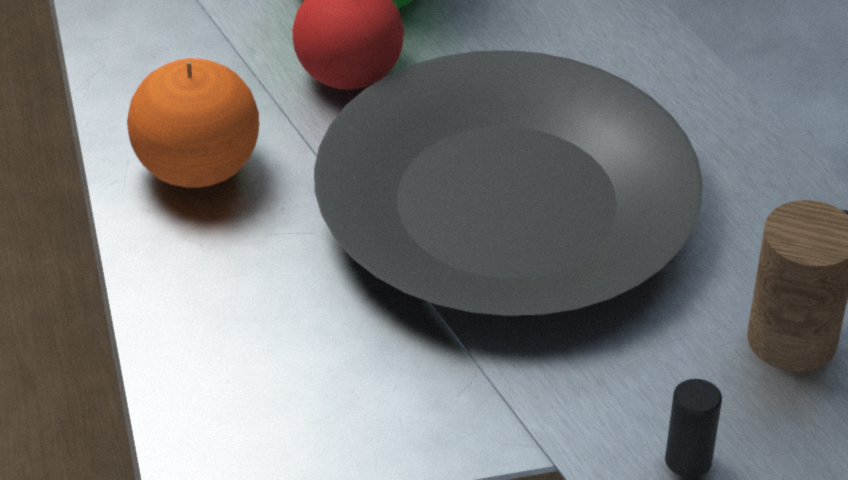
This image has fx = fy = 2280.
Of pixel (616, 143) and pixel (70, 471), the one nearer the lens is pixel (616, 143).
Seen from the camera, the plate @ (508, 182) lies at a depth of 1.29 metres.
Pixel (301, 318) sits 1.22 metres from the camera.
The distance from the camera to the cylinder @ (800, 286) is 1.15 metres.
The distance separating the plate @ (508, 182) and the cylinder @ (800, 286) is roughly 0.21 metres.
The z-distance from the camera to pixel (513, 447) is 1.16 metres.
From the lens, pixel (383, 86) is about 1.32 metres away.
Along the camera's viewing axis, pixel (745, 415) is 1.18 metres out.
